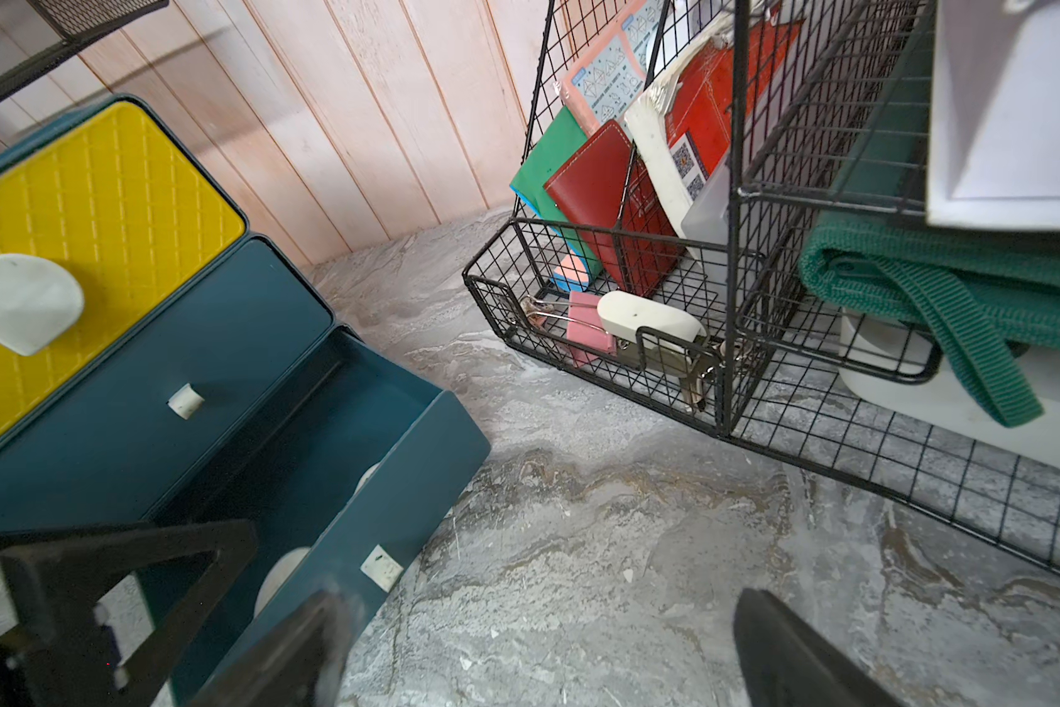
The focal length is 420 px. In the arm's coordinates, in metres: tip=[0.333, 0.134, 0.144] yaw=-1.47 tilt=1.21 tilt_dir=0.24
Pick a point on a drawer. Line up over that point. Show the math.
Drawer: pixel (93, 462)
Going straight down, the gripper lands at: (651, 691)
Offset right in the picture ≈ -0.259 m
Offset up in the picture ≈ 0.086 m
Picture right, in the arm's axes = (cos(yaw), sin(yaw)) = (cos(-1.47), sin(-1.47)) = (0.101, -0.995)
Picture up, in the arm's axes = (-sin(yaw), cos(yaw)) = (0.995, 0.101)
Move = offset right * picture right + offset up * picture up = -0.259 * (0.101, -0.995) + 0.086 * (0.995, 0.101) = (0.059, 0.266) m
Target = tip + move = (0.333, 0.134) + (0.059, 0.266) = (0.392, 0.400) m
Distance to move = sqrt(0.059^2 + 0.266^2) = 0.272 m
Lined up before moving (within 0.02 m)? 0.272 >= 0.02, so no
